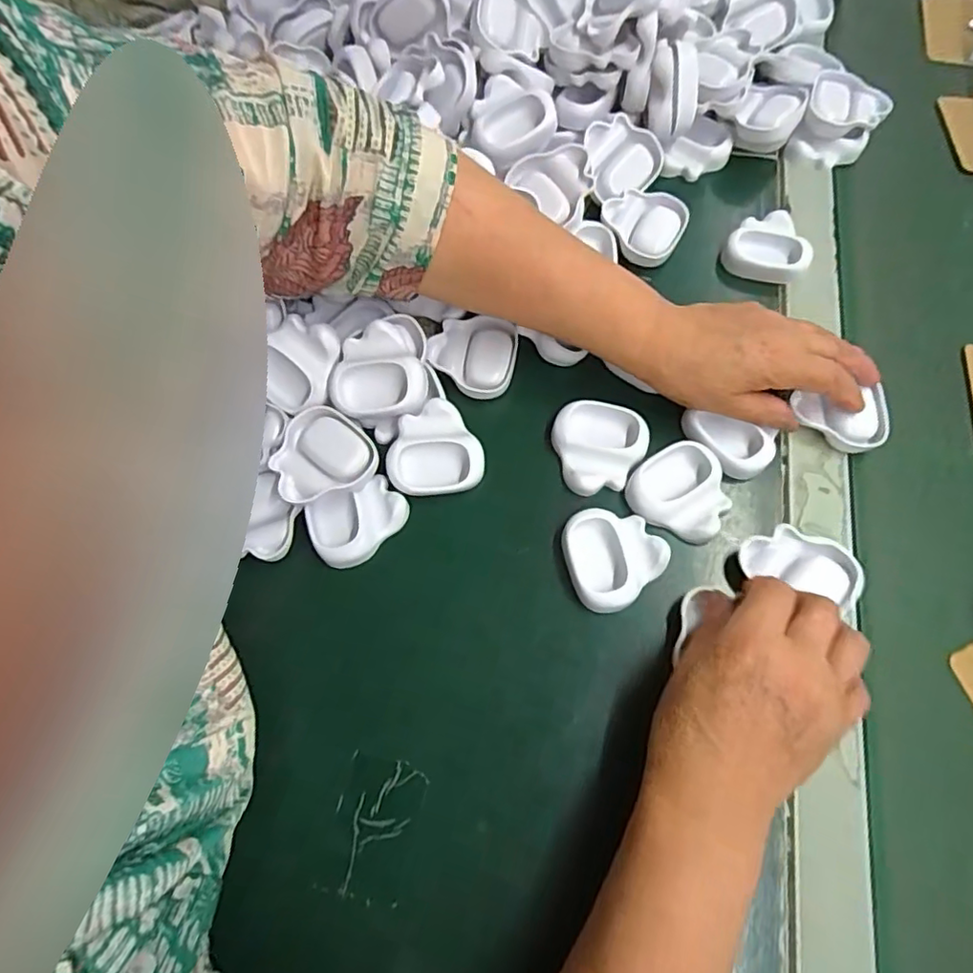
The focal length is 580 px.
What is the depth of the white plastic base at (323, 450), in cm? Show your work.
Edges: (269, 468), (369, 438)
Actual span ≈ 6.7 cm
Span in pixels = √((369 - 269)² + (468 - 438)²) = 104 px
Depth = focal length · actual span / span in pixels = 580 · 6.7 / 104 = 37.4 cm
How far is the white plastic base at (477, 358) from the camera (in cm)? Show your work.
Edges: (425, 355), (517, 355)
Actual span ≈ 6.6 cm
Span in pixels = 517 - 425 = 92 px
Depth = focal length · actual span / span in pixels = 580 · 6.6 / 92 = 41.6 cm
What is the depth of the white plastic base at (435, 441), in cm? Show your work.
Edges: (386, 453), (484, 453)
Actual span ≈ 6.5 cm
Span in pixels = 484 - 386 = 98 px
Depth = focal length · actual span / span in pixels = 580 · 6.5 / 98 = 38.5 cm
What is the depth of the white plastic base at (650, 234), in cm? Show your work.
Edges: (601, 218), (689, 218)
Actual span ≈ 6.9 cm
Span in pixels = 689 - 601 = 88 px
Depth = focal length · actual span / span in pixels = 580 · 6.9 / 88 = 45.5 cm
